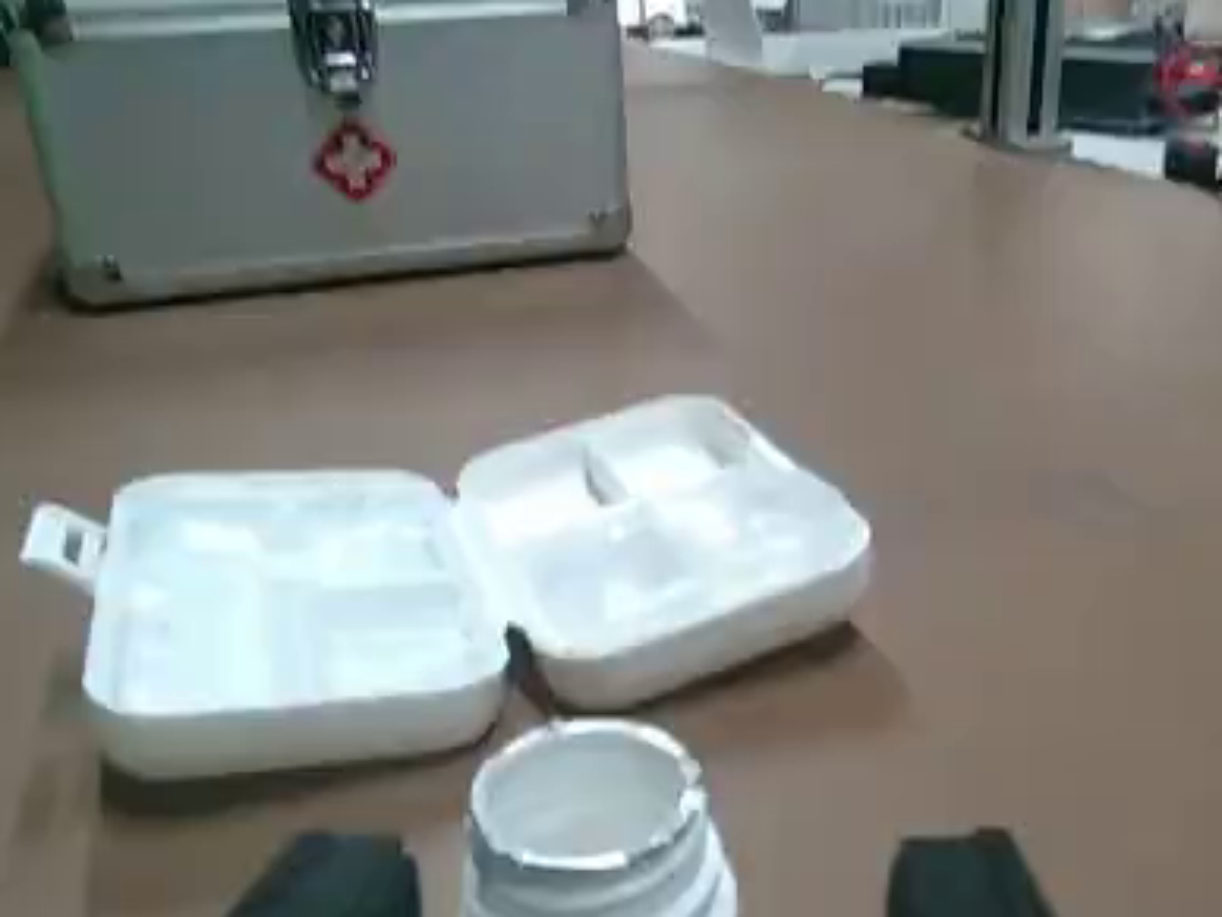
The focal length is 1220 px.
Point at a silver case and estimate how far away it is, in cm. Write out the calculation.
Pixel: (181, 121)
Edges: (30, 110), (619, 53)
Size in the image = √((619 − 30)² + (110 − 53)²) = 592 px
Actual size ≈ 24.1 cm
Distance from the camera = focal length × actual size / size in the image = 1220 × 24.1 / 592 = 49.7 cm
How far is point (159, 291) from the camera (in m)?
0.520
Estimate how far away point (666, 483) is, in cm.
30.5
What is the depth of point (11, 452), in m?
0.380
